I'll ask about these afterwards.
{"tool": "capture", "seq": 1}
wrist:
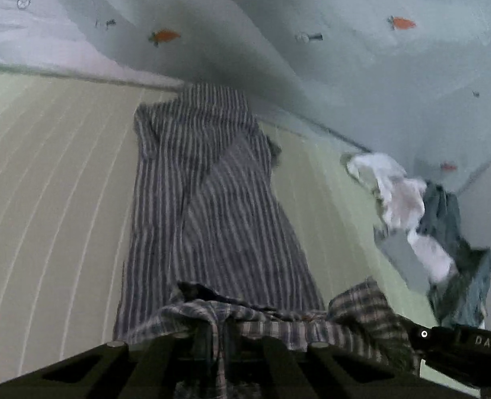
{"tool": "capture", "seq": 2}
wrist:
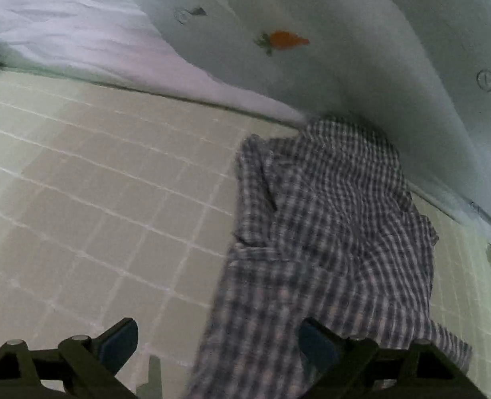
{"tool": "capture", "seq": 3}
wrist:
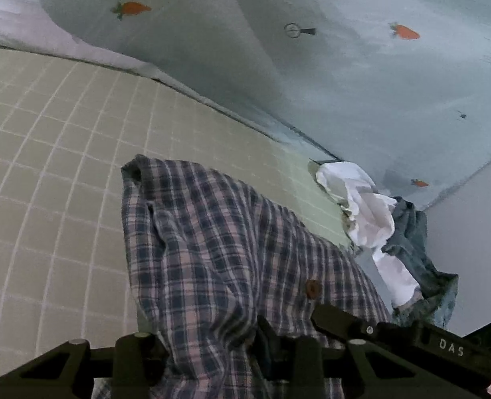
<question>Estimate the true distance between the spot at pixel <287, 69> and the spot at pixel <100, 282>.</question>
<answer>44.6cm</answer>
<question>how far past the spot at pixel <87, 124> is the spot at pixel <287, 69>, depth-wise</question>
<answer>13.8cm</answer>
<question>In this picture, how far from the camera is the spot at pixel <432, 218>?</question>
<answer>86.1cm</answer>
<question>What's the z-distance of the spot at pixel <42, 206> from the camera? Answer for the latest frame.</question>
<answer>25.7cm</answer>
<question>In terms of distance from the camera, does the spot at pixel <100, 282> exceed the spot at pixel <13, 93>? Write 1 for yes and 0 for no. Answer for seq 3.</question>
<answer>0</answer>
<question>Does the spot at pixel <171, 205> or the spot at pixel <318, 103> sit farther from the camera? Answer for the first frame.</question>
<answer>the spot at pixel <318, 103></answer>
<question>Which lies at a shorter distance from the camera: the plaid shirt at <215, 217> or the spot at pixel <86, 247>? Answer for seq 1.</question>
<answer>the spot at pixel <86, 247></answer>
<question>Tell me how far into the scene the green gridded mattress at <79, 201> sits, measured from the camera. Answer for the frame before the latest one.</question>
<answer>24.9cm</answer>
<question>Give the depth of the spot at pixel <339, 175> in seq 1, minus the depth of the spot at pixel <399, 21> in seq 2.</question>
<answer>44.0cm</answer>
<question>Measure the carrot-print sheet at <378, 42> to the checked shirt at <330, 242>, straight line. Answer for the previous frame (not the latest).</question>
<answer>23.9cm</answer>
